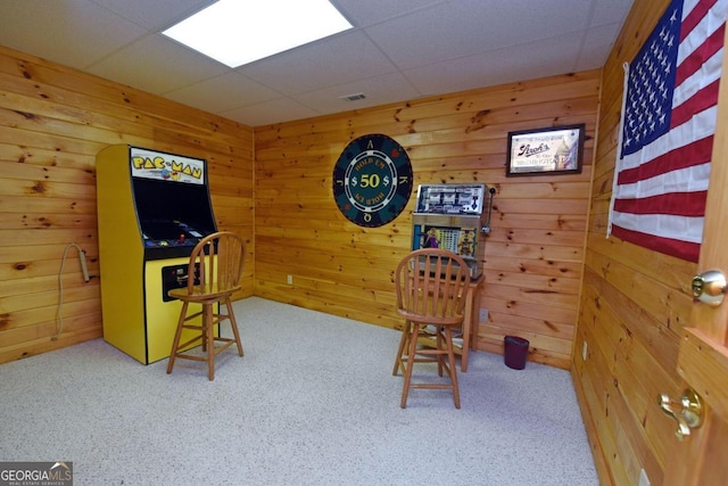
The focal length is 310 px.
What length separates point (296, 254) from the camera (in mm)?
4000

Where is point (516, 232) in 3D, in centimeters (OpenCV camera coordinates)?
(133, -9, 266)

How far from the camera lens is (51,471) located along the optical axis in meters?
1.44

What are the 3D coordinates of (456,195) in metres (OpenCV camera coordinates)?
(0.79, -0.41, 2.63)

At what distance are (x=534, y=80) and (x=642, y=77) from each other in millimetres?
1335

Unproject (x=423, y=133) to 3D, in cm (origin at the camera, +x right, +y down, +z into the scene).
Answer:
(59, -108, 305)

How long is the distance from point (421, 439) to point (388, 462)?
25 cm

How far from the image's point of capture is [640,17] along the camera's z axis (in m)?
1.51

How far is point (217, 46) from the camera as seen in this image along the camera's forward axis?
220 centimetres

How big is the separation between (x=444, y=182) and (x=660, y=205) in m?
1.98

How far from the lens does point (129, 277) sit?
95.4 inches

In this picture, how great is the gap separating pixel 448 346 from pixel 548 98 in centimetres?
213

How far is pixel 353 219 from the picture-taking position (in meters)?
3.52

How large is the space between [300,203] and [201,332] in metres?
1.87

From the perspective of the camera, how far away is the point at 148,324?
2361 millimetres

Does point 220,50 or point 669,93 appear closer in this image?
point 669,93

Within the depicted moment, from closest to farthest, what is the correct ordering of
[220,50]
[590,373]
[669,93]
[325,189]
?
1. [669,93]
2. [590,373]
3. [220,50]
4. [325,189]

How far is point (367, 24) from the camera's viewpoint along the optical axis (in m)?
1.90

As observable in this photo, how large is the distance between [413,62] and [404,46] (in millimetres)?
233

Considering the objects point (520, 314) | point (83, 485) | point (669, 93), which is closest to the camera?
point (669, 93)

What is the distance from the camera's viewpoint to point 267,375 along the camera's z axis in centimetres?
231

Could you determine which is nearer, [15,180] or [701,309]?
[701,309]

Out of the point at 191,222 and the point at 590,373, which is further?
the point at 191,222
